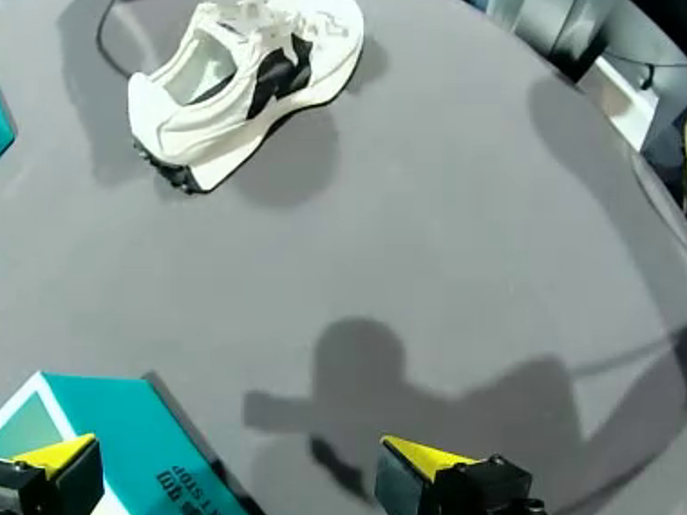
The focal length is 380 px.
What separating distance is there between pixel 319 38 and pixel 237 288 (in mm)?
252

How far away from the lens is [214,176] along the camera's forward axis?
335 mm

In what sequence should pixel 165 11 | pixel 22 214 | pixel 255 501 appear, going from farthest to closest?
pixel 165 11 → pixel 22 214 → pixel 255 501

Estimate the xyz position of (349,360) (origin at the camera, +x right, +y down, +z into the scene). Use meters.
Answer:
(0.006, 0.081, 0.298)

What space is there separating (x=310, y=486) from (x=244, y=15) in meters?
0.405

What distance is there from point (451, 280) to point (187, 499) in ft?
0.873

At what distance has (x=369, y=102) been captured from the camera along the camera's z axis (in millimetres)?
380

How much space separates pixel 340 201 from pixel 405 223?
61mm

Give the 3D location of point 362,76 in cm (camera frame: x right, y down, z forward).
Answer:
(2.9, -19.9, 39.1)

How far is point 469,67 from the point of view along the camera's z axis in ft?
1.337

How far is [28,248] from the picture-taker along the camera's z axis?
0.314 m

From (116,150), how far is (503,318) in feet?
1.383

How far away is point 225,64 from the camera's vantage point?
0.322 meters

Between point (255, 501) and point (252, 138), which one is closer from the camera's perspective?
point (255, 501)

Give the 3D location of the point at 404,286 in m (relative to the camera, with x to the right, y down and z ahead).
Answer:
(0.051, 0.023, 0.320)

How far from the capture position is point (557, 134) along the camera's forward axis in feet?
1.265

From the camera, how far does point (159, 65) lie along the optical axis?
395mm

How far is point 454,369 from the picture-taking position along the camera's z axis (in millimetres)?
301

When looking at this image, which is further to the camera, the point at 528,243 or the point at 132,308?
the point at 528,243

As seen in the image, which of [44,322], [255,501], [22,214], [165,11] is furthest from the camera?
[165,11]

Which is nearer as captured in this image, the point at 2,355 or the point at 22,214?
the point at 2,355

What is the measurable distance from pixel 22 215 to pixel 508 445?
22.02 inches

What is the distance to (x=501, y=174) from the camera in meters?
0.361
